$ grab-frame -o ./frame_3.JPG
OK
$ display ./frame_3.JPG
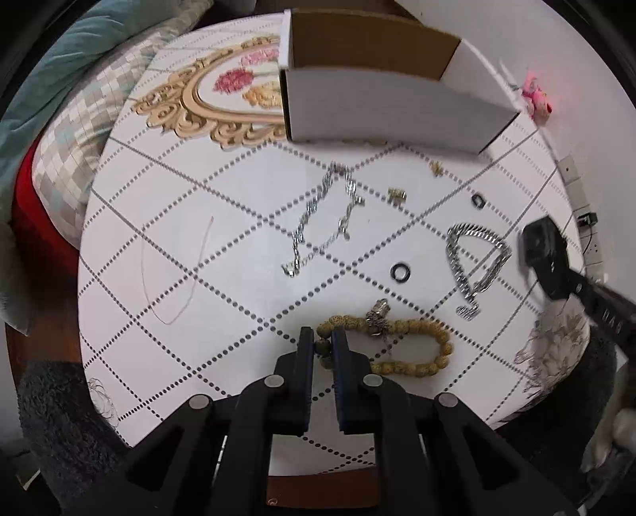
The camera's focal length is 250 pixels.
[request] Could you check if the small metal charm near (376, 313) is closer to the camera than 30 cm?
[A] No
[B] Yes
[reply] [B]
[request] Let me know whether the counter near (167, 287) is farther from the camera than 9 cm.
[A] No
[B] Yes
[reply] [B]
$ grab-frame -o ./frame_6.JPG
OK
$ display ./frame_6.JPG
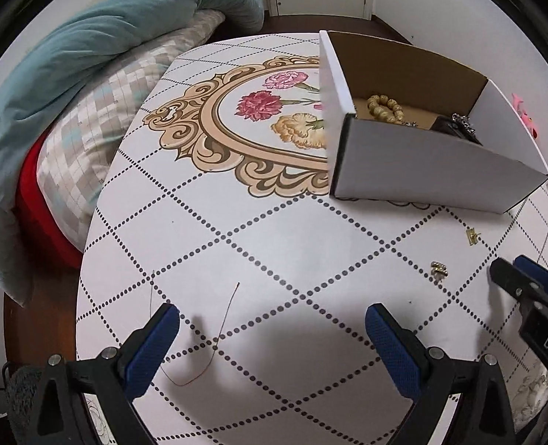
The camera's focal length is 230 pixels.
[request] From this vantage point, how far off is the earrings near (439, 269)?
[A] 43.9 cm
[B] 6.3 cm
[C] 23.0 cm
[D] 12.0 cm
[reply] [D]
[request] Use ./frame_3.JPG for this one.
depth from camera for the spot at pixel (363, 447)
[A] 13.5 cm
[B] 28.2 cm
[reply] [A]
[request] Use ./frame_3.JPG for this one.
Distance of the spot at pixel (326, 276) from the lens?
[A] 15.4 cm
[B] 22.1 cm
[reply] [A]
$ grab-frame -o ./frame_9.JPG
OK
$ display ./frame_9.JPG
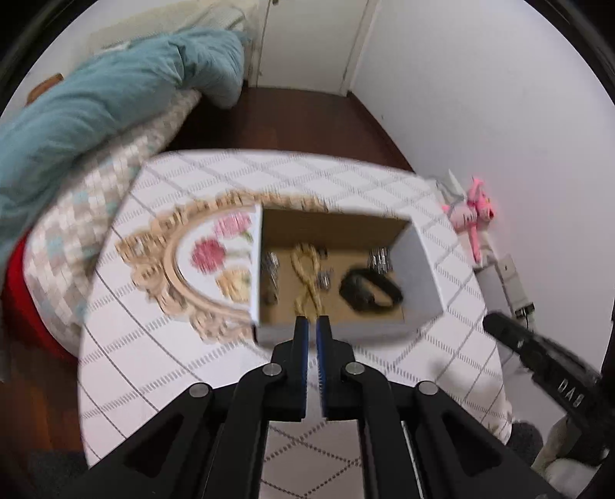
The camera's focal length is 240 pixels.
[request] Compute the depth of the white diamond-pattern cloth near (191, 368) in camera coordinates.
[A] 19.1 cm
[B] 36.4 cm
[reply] [A]
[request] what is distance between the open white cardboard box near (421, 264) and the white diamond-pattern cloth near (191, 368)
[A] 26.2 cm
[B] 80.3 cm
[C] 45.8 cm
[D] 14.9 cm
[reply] [A]
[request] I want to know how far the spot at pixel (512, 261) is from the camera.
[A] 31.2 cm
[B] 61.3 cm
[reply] [B]
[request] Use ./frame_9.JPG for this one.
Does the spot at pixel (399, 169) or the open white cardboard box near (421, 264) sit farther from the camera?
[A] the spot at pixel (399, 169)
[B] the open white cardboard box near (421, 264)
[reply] [A]
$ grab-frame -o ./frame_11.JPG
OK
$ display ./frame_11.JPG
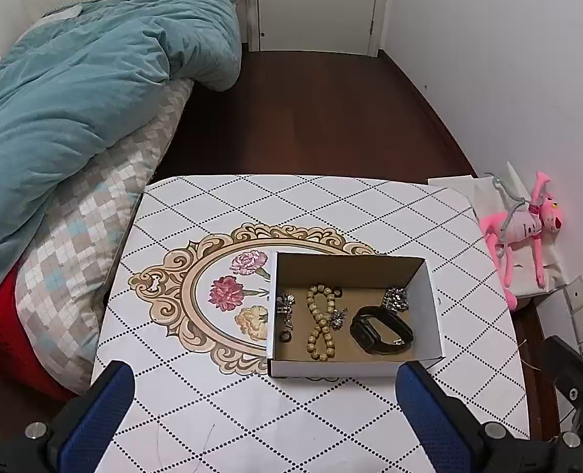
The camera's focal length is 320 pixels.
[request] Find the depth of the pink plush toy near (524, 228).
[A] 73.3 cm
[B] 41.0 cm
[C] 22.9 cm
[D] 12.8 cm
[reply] [A]
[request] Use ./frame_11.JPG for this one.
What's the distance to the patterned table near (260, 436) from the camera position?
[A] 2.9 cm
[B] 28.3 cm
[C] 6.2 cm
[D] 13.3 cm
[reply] [B]
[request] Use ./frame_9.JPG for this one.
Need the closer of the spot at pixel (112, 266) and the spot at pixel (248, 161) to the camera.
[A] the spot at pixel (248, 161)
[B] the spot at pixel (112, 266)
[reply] [B]
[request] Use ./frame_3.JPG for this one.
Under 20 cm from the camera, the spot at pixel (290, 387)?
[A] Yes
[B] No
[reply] [A]
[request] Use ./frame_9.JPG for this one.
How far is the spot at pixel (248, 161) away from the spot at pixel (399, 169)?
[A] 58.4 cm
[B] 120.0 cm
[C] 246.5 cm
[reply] [B]
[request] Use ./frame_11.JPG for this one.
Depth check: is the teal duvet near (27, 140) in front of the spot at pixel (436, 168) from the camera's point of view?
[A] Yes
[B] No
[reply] [A]
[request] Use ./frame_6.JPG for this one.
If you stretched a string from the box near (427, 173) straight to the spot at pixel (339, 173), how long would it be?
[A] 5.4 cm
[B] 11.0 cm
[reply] [A]
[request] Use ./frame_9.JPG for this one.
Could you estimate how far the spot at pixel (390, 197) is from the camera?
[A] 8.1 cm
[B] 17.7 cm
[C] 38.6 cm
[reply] [C]
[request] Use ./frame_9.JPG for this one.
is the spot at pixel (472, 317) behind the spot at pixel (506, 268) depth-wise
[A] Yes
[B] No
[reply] [B]
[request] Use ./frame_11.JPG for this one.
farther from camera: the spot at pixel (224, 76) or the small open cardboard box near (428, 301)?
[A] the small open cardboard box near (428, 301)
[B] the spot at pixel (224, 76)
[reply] [B]
